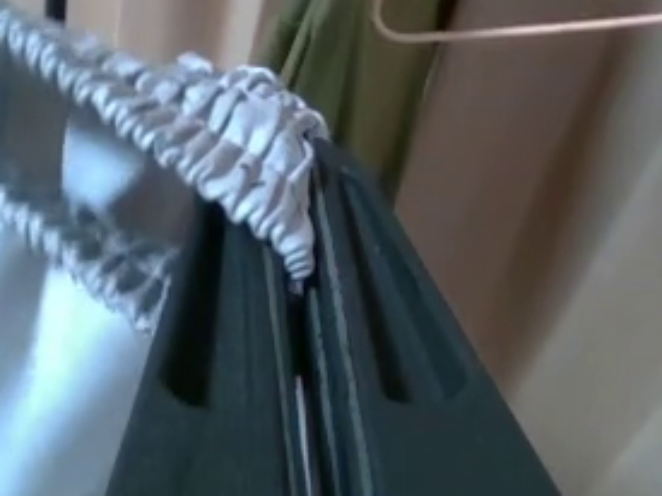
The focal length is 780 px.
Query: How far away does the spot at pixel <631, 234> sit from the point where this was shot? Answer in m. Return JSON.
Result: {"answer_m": 0.684}
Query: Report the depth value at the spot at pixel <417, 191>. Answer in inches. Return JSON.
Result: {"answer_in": 31.3}
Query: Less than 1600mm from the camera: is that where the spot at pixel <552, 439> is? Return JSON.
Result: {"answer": true}
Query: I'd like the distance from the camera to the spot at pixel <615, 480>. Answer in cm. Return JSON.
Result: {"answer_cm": 81.1}
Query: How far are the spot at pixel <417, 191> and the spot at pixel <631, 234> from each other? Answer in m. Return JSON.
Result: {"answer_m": 0.201}
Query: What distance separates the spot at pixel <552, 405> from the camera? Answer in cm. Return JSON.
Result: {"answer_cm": 81.9}
